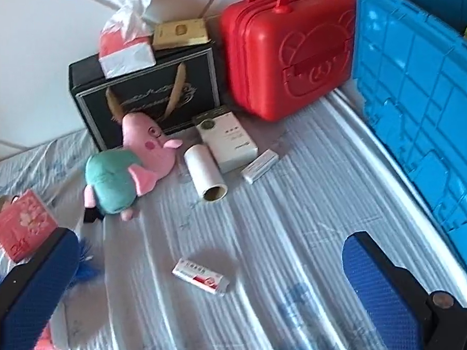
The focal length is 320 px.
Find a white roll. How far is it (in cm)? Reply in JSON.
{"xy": [206, 173], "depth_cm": 51.4}
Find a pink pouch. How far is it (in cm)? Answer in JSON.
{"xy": [19, 225], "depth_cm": 43.2}
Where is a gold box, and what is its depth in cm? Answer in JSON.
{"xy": [183, 33], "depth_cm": 55.0}
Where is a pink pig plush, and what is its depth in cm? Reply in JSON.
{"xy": [136, 163], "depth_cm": 50.4}
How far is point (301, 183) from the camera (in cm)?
52.1
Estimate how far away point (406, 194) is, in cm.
46.3
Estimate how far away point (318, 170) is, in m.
0.54
